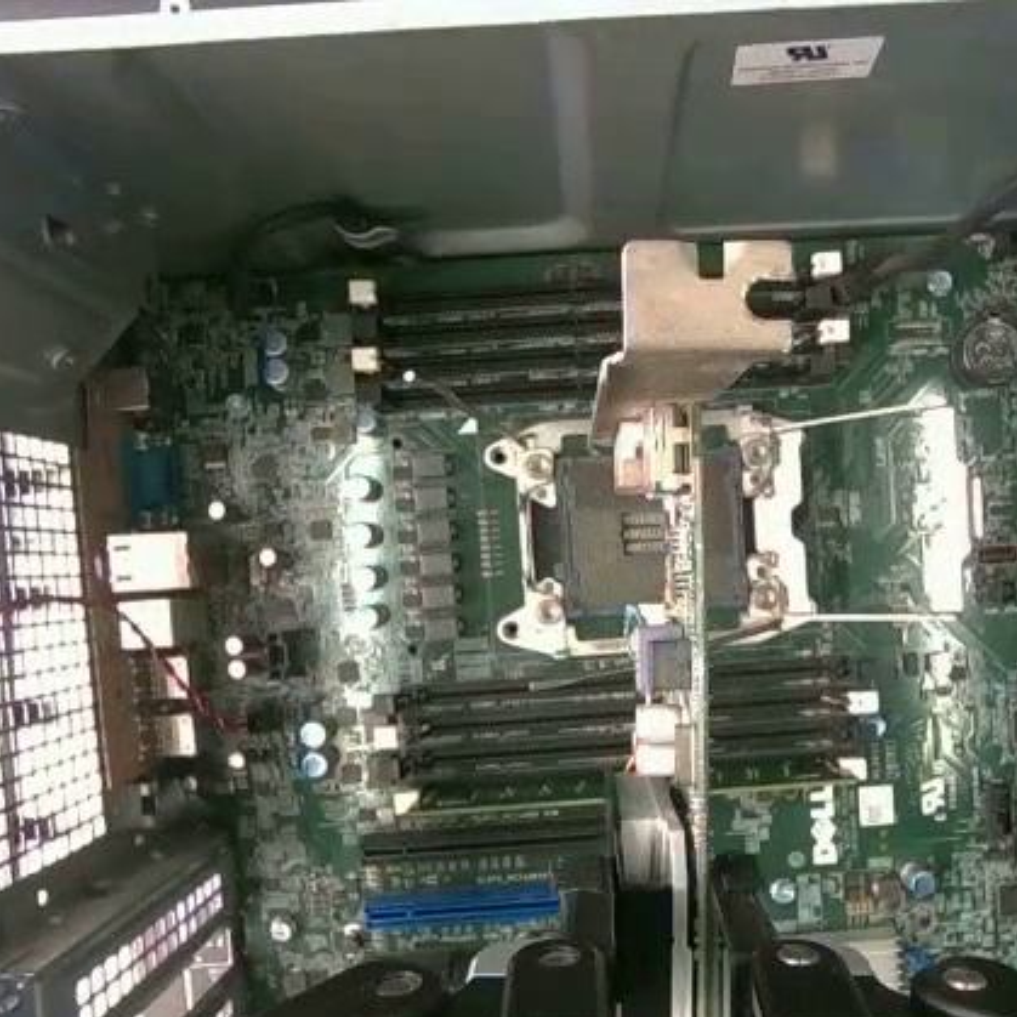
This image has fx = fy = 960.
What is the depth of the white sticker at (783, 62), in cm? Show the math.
Physical size ~ 3.1 cm
Opposite edges: (733, 66), (878, 57)
Size in pixels = sqrt((878 - 733)**2 + (66 - 57)**2) = 145 px
Depth = focal length * physical size / size in pixels = 960 * 3.1 / 145 = 20.5 cm
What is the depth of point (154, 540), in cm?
27.8
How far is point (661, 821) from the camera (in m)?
0.146
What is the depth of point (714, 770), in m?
0.304
